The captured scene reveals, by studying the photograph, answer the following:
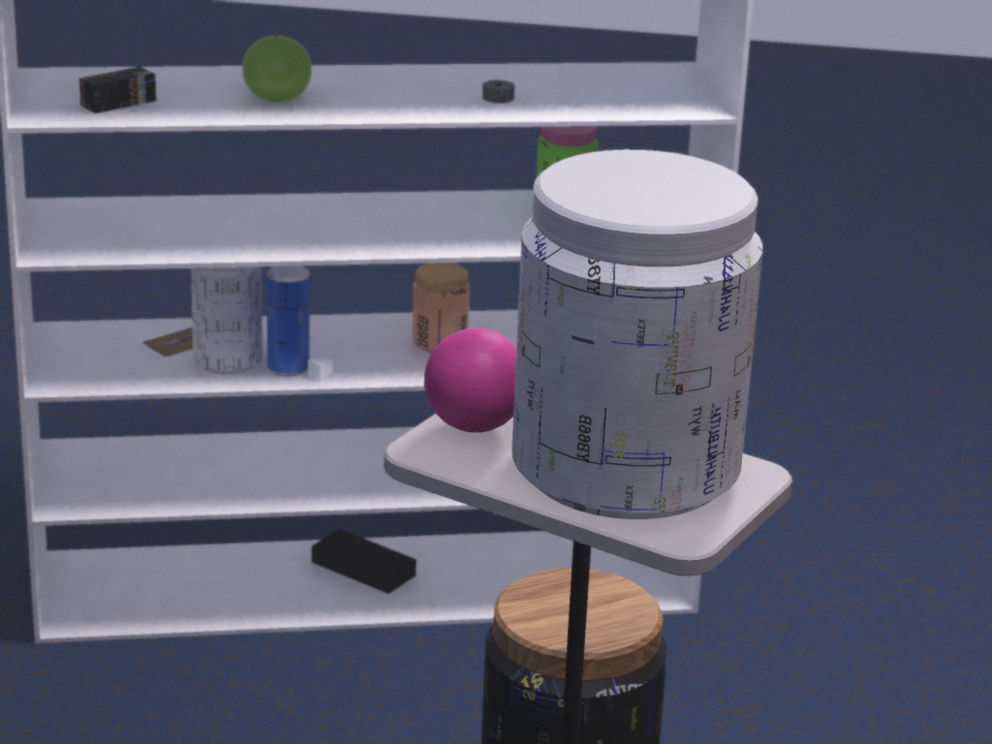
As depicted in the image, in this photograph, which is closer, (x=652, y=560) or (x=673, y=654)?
(x=652, y=560)

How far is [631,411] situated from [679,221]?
0.069 metres

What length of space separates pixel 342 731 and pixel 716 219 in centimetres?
197.7

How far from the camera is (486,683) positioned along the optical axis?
101.2 cm

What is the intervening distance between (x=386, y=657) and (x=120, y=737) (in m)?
0.364

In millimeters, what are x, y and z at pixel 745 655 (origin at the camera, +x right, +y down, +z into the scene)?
(323, 367, 2825)

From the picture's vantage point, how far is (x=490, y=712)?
1.011 metres

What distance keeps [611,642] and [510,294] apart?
287.1 centimetres

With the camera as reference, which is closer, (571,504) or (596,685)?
(571,504)

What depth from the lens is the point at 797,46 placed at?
5.246 m

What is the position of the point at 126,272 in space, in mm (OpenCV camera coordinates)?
(-655, -176, 3867)

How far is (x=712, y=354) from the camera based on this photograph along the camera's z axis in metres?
0.756

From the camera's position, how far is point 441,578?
2.956 metres

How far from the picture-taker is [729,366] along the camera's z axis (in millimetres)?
765

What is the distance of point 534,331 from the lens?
768 millimetres

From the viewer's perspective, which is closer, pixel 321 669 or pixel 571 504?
pixel 571 504

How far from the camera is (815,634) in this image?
287.7 cm
